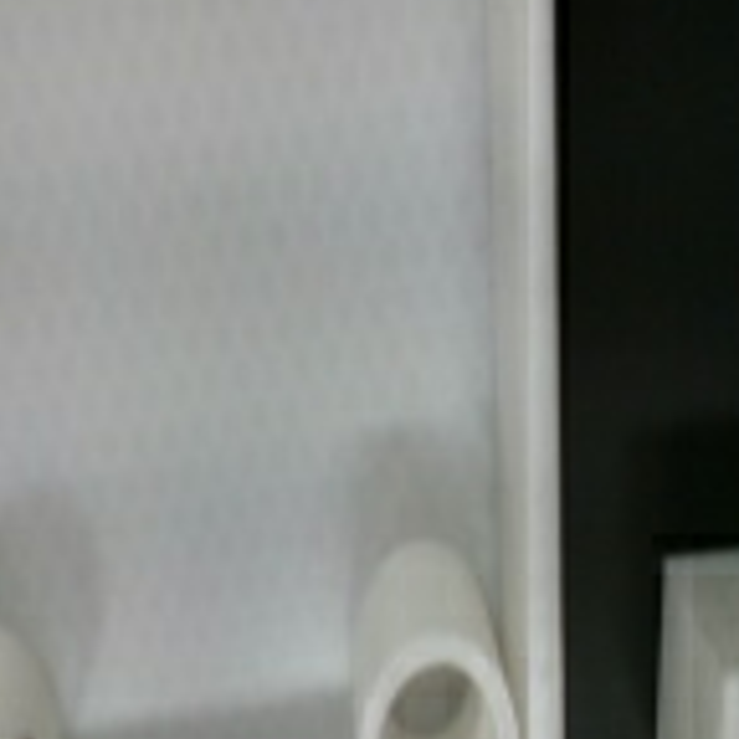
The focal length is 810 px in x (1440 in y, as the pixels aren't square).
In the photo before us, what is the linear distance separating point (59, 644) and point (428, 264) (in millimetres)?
98

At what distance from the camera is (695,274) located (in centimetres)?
18.4

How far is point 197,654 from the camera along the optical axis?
187 millimetres

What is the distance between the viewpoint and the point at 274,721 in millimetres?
191

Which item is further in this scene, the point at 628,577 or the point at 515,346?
the point at 628,577

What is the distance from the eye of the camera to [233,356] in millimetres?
177

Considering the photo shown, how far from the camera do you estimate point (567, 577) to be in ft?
0.635

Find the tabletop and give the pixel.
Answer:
(721, 269)

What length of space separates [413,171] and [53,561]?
9.4 cm

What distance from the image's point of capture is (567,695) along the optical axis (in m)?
0.199

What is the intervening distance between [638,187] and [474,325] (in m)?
0.039

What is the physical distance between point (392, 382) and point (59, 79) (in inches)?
3.10

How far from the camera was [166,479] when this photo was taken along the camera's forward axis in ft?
0.590

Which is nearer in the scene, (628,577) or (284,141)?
(284,141)

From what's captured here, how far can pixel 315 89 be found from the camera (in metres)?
0.169

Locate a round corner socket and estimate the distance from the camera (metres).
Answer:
(443, 721), 0.192 metres

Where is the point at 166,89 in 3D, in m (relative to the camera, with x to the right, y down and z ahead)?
(-0.042, -0.033, 0.167)

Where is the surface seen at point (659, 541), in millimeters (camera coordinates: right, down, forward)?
(68, 23, 194)

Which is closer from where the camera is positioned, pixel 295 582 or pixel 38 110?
pixel 38 110
